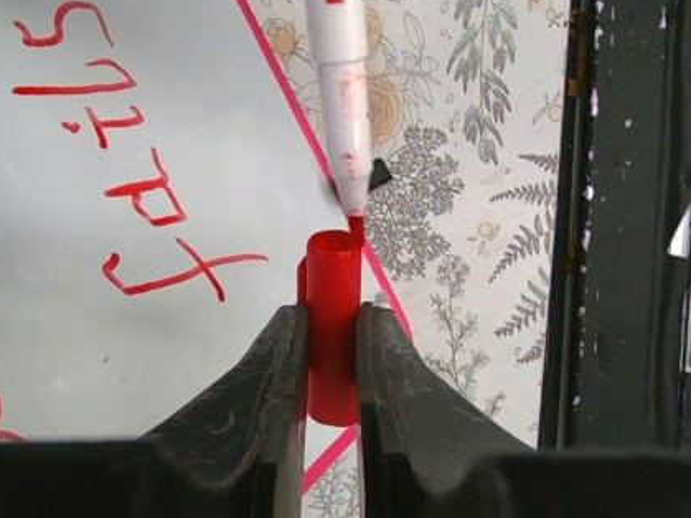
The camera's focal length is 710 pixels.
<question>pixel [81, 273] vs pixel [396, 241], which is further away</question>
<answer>Pixel [396, 241].</answer>
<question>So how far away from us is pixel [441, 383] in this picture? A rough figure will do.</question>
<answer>Around 4 inches.</answer>
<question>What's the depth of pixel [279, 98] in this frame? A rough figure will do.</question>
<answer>Around 13 inches.</answer>
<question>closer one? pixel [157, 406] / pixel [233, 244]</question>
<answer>Pixel [157, 406].</answer>
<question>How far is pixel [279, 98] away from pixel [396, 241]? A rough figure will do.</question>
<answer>Around 4 inches.</answer>
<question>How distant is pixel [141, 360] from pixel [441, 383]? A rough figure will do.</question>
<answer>Around 7 inches.</answer>
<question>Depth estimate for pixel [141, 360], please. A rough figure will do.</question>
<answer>Around 10 inches.</answer>
